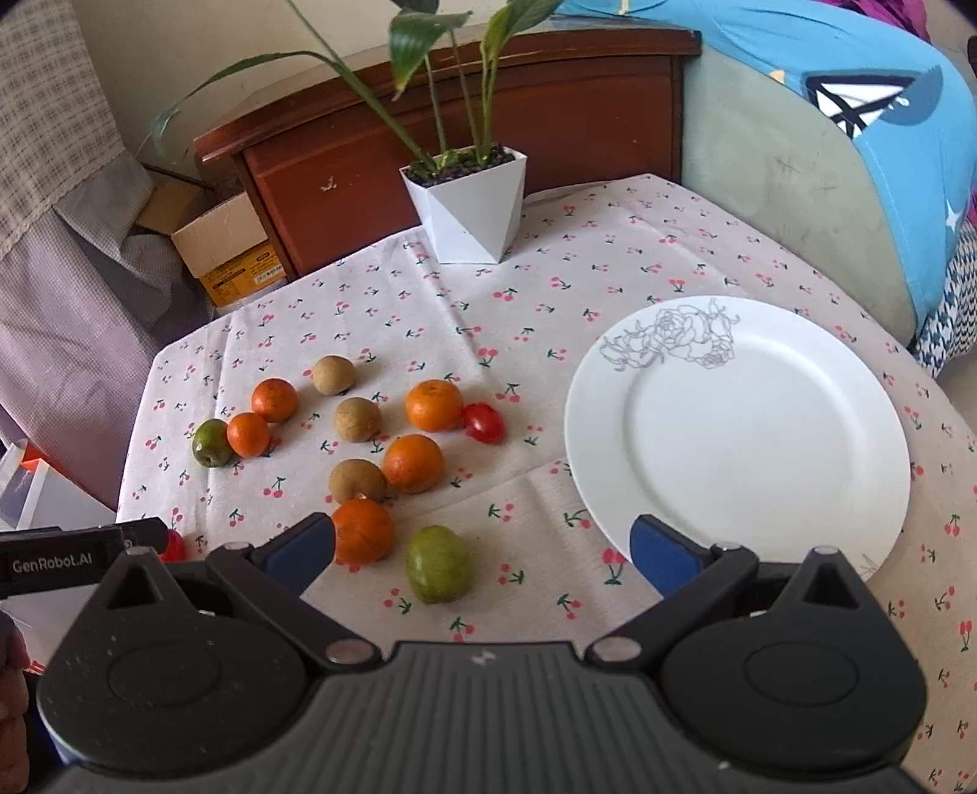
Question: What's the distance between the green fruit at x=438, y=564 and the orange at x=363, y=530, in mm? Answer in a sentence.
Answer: A string stretched from the green fruit at x=438, y=564 to the orange at x=363, y=530 would measure 40 millimetres.

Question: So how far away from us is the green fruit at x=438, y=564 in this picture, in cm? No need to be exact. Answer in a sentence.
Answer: From the lens, the green fruit at x=438, y=564 is about 19 centimetres away.

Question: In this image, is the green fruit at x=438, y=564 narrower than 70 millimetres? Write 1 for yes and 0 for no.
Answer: 1

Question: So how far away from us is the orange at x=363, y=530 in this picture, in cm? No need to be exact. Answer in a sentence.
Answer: The distance between the lens and the orange at x=363, y=530 is 20 centimetres.

